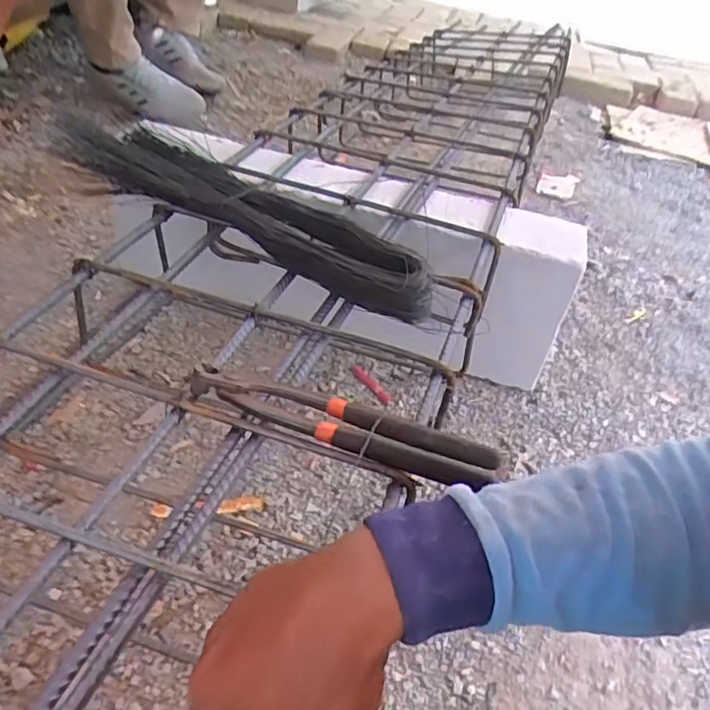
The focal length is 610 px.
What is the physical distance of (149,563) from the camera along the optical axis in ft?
1.128

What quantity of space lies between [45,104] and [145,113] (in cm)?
20.5

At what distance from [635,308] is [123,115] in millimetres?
1132

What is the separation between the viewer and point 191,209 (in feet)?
1.993

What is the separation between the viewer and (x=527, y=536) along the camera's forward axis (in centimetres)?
25.3

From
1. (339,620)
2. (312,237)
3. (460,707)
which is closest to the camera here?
(339,620)

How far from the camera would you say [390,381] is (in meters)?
0.770

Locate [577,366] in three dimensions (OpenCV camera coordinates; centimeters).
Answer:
(30.4, 1.6, 83.0)

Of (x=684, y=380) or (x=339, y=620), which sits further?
(x=684, y=380)

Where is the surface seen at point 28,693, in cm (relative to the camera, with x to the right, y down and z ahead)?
(-24.9, 25.8, 46.2)

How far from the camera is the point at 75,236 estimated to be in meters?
0.969

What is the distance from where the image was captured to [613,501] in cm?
26.8

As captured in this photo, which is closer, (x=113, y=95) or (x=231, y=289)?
(x=231, y=289)

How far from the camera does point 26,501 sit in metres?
0.593

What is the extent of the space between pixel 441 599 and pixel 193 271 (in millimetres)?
668

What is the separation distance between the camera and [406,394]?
757 millimetres

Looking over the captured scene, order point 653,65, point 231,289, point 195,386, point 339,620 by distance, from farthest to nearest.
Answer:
point 653,65 > point 231,289 > point 195,386 > point 339,620

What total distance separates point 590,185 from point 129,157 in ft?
3.292

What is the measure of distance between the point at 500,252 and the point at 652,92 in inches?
62.38

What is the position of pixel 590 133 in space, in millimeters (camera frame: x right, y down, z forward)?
(610, -572, 1566)

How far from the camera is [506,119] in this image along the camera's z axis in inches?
51.90

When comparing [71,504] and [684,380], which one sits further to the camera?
[684,380]

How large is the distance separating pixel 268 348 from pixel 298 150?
0.883ft
